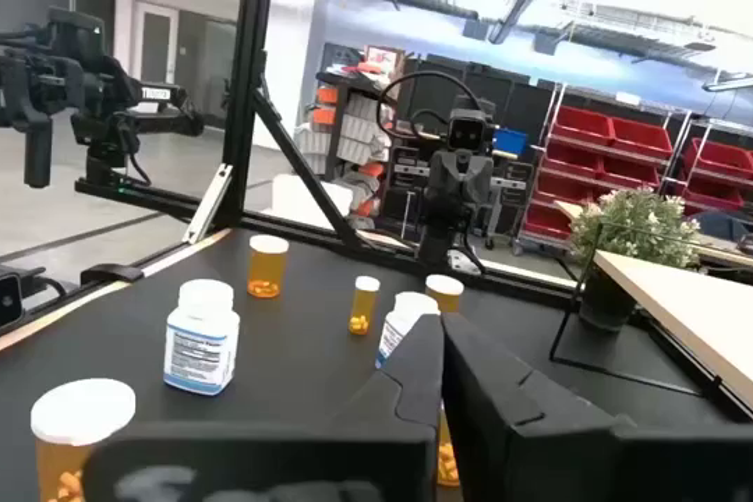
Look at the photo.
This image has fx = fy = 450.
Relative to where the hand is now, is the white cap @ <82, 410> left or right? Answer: Left.
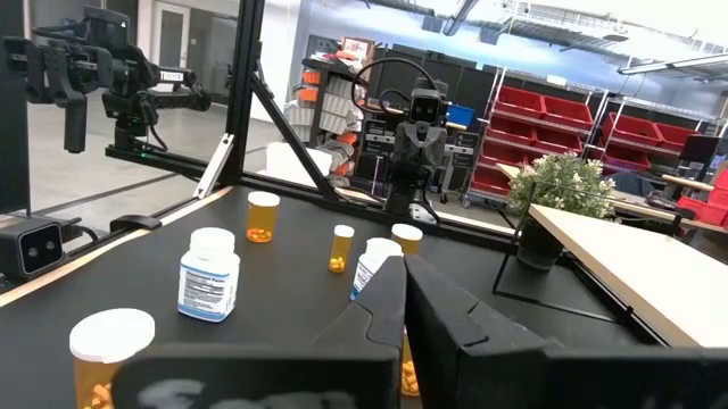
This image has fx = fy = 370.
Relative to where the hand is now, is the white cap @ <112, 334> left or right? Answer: Left.
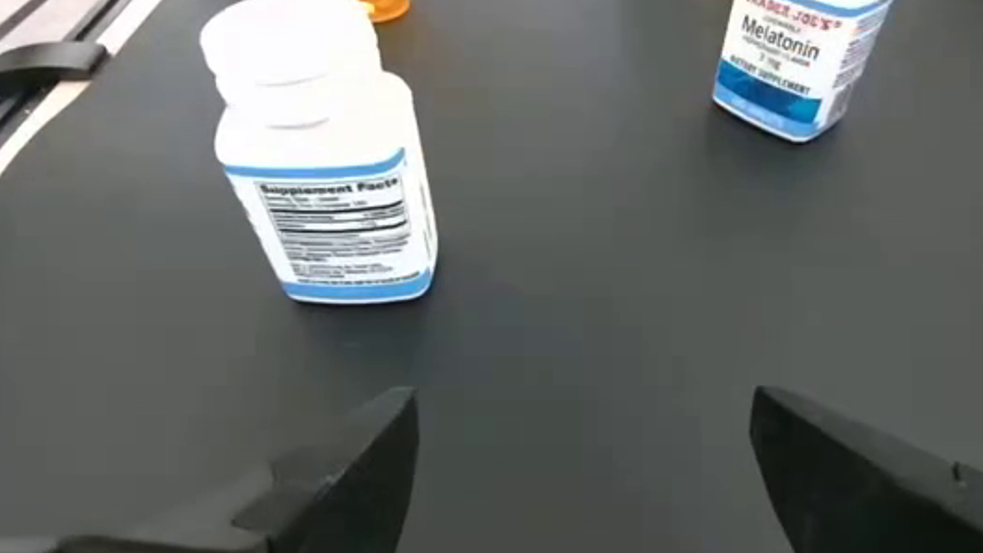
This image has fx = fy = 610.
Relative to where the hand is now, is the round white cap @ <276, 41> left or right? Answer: Left.
